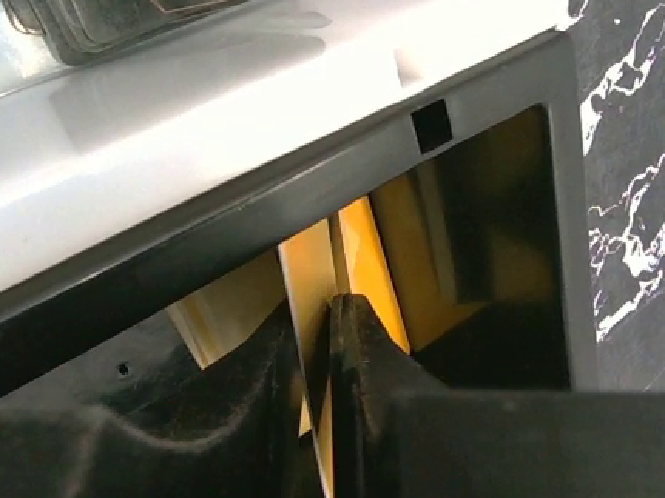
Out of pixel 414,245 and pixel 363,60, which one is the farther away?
Pixel 414,245
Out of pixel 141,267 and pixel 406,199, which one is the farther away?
Pixel 406,199
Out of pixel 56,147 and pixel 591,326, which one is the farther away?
Pixel 591,326
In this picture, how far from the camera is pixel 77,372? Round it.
~15 cm
